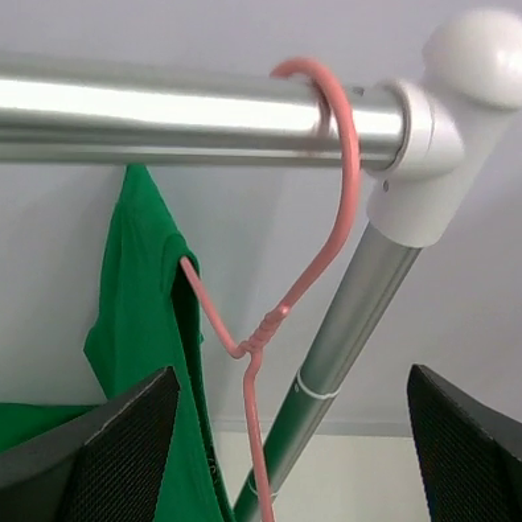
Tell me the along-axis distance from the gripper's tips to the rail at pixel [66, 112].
It's 0.7 centimeters.

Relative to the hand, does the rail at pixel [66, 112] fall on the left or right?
Left, that's it.

